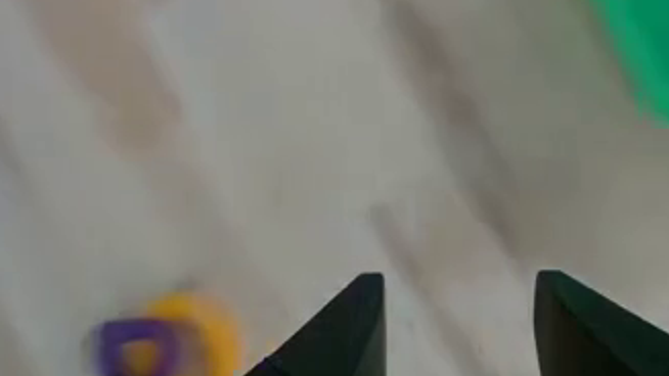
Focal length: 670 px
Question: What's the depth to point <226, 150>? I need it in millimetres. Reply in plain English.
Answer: Approximately 299 mm.

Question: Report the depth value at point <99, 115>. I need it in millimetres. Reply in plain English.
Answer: It's 319 mm away.

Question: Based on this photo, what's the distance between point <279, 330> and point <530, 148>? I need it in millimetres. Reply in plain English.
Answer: roughly 132 mm

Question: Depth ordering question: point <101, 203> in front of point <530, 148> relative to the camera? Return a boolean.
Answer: false

